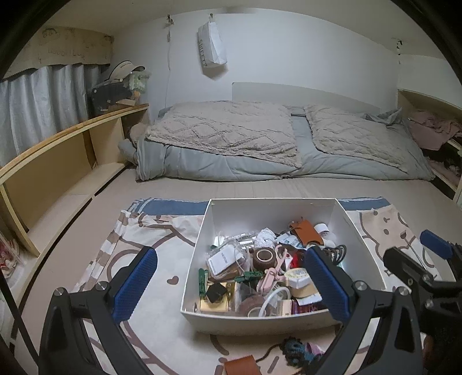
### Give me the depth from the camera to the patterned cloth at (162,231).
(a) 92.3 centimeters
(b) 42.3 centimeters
b

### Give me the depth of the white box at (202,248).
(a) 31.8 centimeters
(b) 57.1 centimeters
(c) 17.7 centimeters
a

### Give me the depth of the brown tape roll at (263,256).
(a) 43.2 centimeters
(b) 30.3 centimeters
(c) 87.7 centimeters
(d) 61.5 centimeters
b

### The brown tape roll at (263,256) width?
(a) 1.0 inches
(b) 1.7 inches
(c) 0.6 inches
b

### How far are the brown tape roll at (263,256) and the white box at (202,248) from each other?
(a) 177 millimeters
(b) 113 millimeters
b

